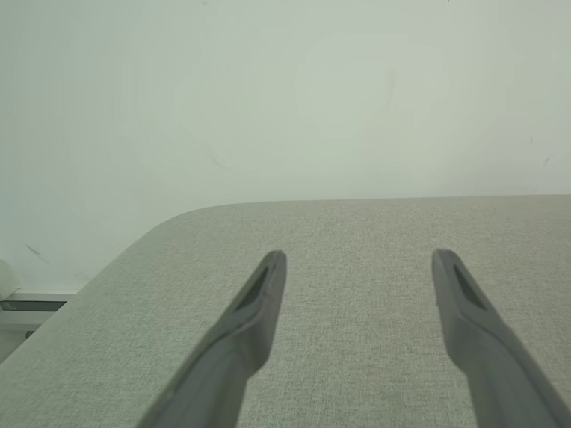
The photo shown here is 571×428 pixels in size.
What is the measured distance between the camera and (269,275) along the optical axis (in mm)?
99

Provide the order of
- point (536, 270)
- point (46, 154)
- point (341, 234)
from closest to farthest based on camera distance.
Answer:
point (536, 270), point (341, 234), point (46, 154)

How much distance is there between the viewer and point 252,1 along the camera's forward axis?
60.1 cm

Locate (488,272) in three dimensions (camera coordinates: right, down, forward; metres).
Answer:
(0.175, 0.049, 0.284)

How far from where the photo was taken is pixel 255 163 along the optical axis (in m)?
0.702

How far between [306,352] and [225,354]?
189 mm

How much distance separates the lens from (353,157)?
0.653 metres

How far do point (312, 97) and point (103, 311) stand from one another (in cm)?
45.0

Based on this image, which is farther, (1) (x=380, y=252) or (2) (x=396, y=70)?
(2) (x=396, y=70)

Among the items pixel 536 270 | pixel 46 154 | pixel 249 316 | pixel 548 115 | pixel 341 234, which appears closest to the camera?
pixel 249 316

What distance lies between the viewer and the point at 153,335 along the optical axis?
0.304 meters

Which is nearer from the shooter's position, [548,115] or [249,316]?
[249,316]

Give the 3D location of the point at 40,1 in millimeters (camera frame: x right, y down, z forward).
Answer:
(-397, -349, 687)

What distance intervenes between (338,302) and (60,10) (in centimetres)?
69.8

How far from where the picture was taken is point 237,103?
26.31 inches

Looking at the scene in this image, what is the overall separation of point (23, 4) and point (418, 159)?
71.7 cm

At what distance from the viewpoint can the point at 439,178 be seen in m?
0.627

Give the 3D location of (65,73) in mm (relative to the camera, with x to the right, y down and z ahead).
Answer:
(-380, -245, 726)

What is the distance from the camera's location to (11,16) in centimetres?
70.9

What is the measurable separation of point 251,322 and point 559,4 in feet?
2.190

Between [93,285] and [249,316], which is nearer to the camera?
[249,316]

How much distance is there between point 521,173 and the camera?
0.587 meters

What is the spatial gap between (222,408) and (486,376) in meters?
0.053
